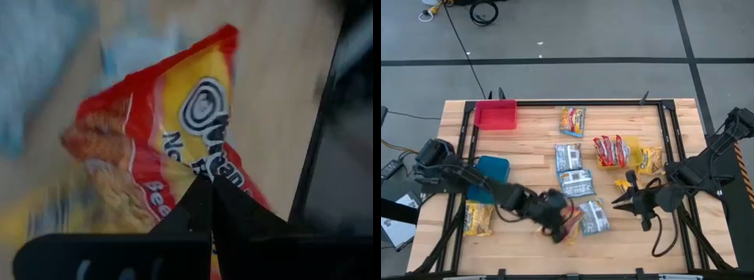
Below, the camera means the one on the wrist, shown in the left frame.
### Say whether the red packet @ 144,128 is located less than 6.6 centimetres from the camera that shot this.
no

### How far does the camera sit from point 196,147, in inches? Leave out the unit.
4.4

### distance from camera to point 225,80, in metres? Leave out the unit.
0.113

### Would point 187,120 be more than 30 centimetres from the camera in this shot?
no

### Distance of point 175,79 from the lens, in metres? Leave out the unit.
0.115

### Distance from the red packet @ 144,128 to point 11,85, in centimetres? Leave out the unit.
13.6

